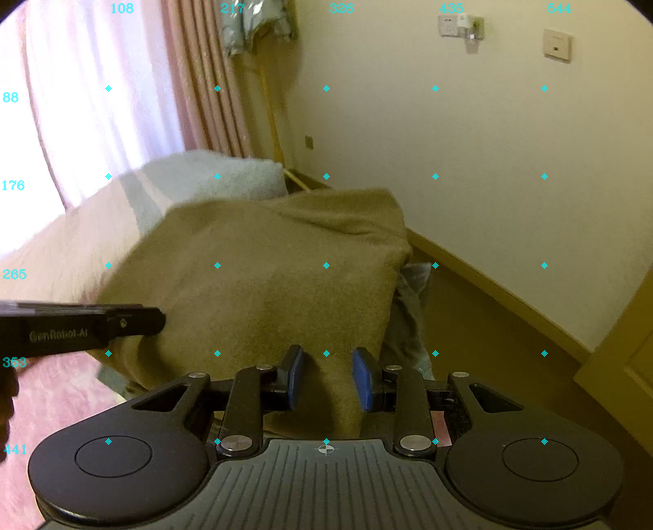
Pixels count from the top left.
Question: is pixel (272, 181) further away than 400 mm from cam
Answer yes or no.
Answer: Yes.

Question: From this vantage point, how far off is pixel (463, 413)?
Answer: 69 mm.

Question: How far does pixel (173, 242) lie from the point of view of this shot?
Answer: 235 mm.

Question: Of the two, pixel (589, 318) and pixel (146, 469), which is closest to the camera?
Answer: Pixel (146, 469).

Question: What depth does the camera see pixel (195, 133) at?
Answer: 1508 mm.

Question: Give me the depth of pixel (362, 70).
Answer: 1211 mm.

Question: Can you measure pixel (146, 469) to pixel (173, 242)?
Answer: 226 mm.

